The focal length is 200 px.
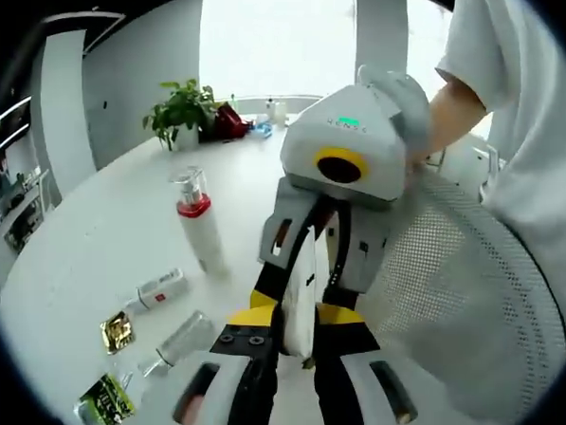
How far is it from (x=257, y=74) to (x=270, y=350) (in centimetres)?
245.0

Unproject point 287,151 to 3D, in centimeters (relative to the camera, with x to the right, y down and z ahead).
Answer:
(0.2, -3.3, 10.4)

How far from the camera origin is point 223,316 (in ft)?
0.78

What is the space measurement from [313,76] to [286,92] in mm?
361

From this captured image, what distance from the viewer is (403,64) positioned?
1.54m

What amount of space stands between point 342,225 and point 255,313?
0.09 meters

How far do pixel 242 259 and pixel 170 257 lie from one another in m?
0.14

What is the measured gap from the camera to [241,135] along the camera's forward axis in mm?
931

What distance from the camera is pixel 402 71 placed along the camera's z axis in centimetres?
159.8

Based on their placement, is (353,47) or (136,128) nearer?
(353,47)

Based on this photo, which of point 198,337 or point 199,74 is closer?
point 198,337

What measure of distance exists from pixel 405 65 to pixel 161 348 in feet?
9.22

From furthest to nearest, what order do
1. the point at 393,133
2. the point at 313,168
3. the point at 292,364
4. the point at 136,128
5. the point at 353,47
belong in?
the point at 136,128
the point at 353,47
the point at 292,364
the point at 313,168
the point at 393,133

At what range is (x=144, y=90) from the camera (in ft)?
6.03

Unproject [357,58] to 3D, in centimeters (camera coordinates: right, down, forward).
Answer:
(79.9, -170.4, 161.3)

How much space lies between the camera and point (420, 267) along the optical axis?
173 millimetres

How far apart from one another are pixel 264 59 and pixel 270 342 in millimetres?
2455

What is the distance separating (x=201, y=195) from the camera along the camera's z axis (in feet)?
0.74

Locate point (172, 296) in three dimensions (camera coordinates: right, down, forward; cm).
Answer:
(-16.7, 12.4, 24.8)

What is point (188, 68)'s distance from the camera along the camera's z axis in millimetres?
1764

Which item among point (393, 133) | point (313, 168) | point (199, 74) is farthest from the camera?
point (199, 74)

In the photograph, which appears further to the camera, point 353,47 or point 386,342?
point 353,47

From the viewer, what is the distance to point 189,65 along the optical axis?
5.722 feet
